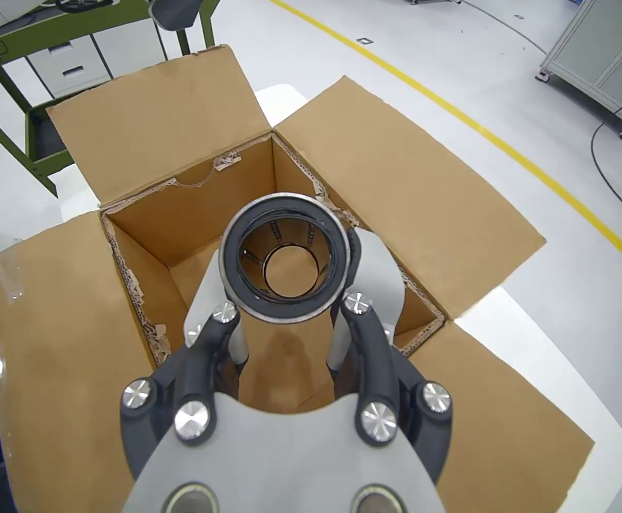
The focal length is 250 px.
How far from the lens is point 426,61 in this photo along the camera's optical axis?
197.4cm

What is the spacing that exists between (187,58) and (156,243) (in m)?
0.241

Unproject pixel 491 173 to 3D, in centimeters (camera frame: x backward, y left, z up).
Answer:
(-143.0, -104.2, 48.2)

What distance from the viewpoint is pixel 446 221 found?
0.246 metres

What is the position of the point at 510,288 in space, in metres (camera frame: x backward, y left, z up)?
(-1.101, -0.877, -0.144)

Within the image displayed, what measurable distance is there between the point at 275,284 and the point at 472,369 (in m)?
0.271

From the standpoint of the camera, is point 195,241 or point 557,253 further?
point 557,253

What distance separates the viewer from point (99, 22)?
1.535 ft

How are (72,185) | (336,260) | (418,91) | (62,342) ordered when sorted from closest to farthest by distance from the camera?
1. (336,260)
2. (62,342)
3. (72,185)
4. (418,91)

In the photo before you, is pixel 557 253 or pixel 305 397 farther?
pixel 557 253

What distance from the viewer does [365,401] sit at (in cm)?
6.1

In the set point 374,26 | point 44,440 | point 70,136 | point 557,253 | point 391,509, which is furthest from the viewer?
point 374,26

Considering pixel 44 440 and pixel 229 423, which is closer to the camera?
pixel 229 423

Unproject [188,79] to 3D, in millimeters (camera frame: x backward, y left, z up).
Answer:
(-275, 148, 213)

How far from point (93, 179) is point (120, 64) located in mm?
1810

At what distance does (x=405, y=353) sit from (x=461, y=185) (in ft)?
0.576

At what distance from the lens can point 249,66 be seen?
5.847 ft

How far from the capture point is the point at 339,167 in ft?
0.932

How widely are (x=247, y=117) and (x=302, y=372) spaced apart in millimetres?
346

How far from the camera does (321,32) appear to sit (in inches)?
82.20

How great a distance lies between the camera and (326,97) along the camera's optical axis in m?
0.317

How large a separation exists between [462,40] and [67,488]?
3419mm

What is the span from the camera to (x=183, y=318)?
0.320 metres
